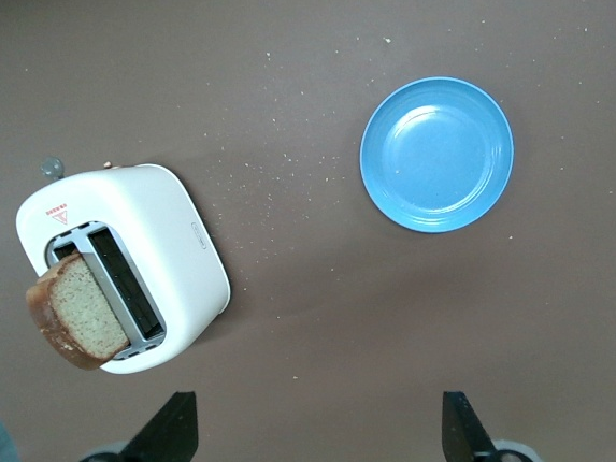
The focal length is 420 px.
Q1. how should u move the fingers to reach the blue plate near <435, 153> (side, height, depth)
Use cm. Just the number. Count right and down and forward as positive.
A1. 12.6, -14.7, 40.2

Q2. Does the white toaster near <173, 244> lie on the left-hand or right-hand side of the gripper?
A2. left

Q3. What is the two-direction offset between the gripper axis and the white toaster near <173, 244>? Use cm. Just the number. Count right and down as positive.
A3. -18.9, -3.3

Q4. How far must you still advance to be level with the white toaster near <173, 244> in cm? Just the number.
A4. 31.4

